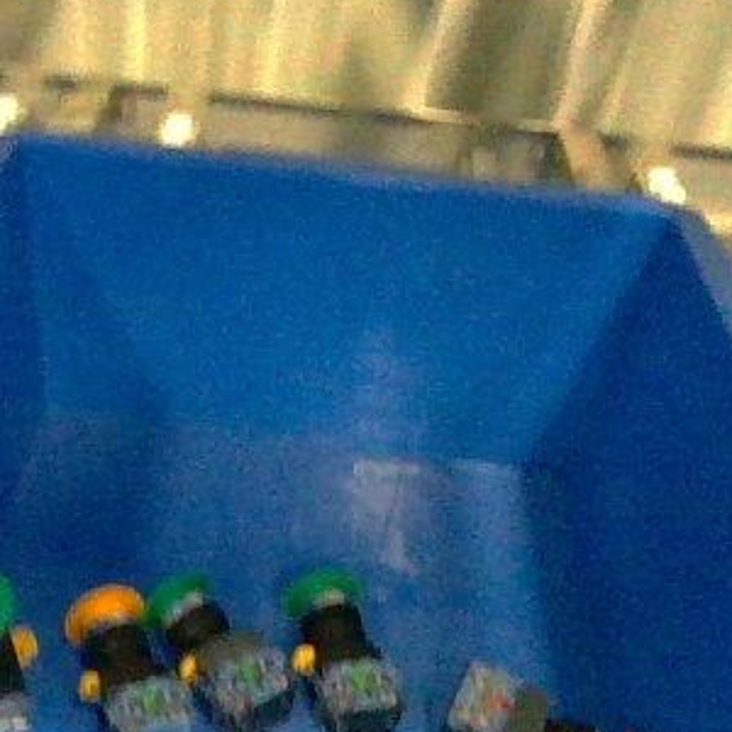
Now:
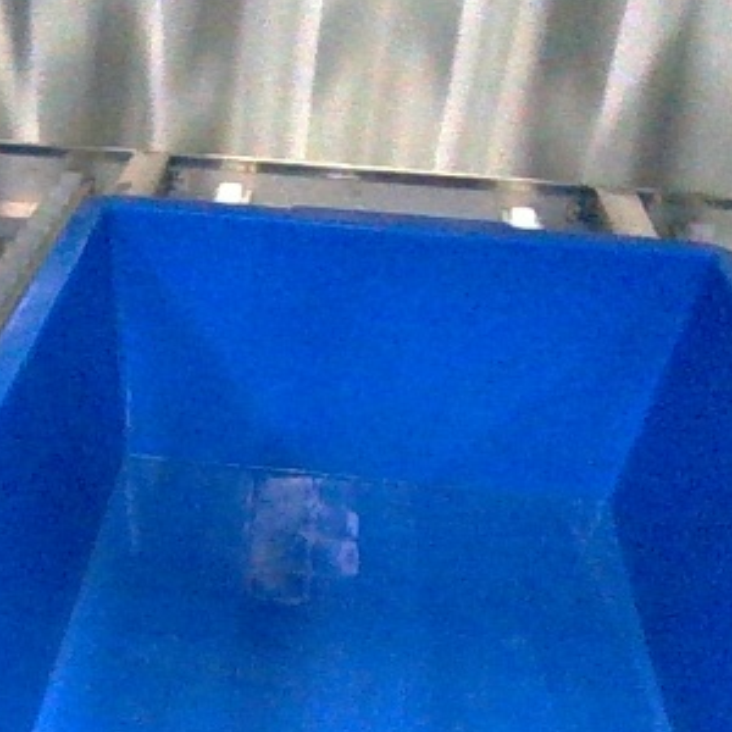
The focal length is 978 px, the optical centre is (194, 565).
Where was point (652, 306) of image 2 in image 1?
[602, 265]
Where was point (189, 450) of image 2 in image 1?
[100, 410]
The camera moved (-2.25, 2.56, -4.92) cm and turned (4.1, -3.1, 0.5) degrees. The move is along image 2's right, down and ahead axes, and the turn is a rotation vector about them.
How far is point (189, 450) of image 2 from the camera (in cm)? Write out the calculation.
Same point in image 1: (100, 410)
Lens distortion: small
Corrected for the turn = (100, 410) rotated by (-4.1, 3.1, -0.5) degrees = (153, 482)
Parallax in x = 153 - 189 = -36 px
Pixels from centre = 153 - 194 = -41 px
Depth = (focal length * move right - pixels from centre * move ahead) / parallax = (978 * (-2.25) - (-41) * (-4.92)) / (-36) = (-2200.5 - 201.72) / (-36) = -2402.22 / (-36) = 66.7 cm
